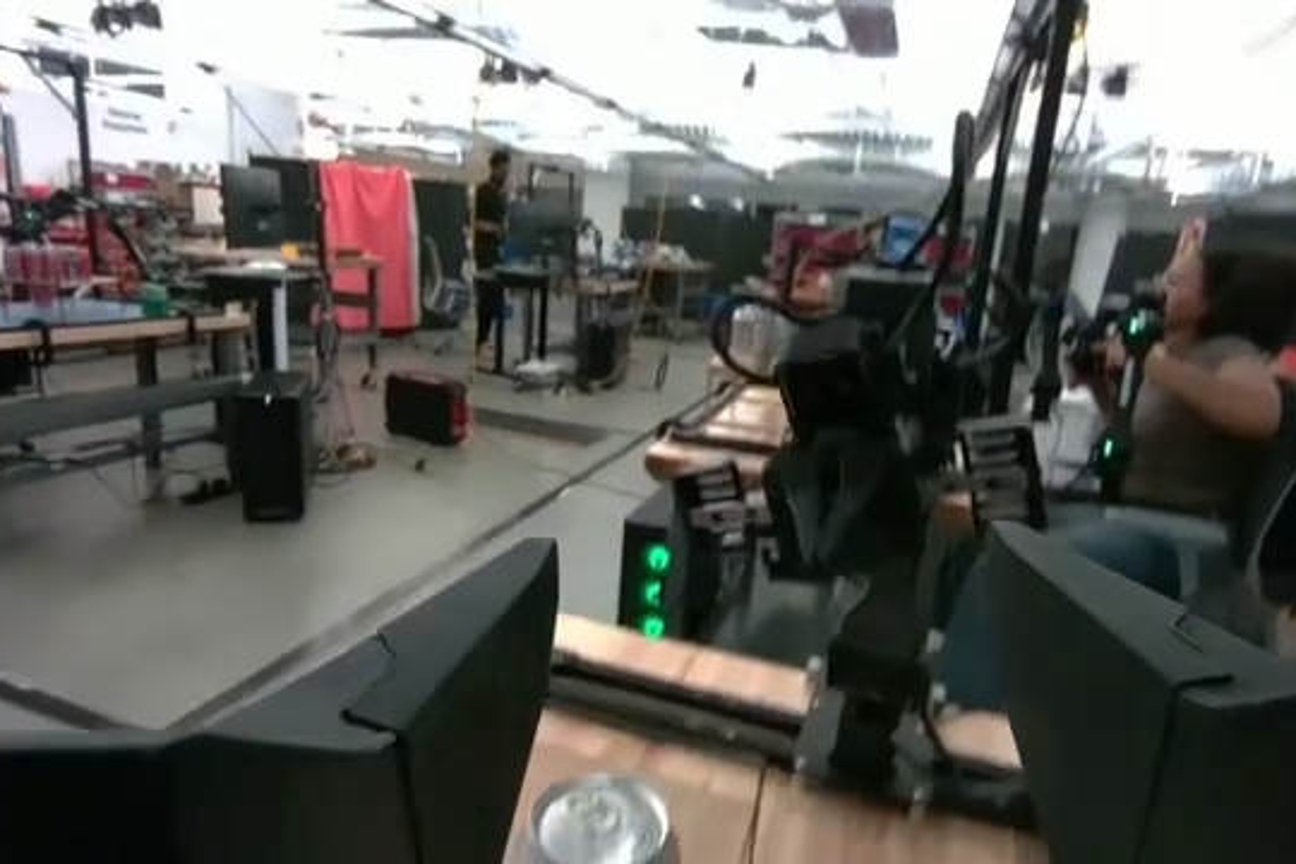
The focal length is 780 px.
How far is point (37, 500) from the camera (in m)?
3.390
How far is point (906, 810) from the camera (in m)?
0.698
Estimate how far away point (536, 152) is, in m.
5.659
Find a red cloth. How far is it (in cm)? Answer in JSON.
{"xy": [368, 207], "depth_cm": 577.8}
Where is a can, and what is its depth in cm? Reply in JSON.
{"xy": [598, 824], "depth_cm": 29.2}
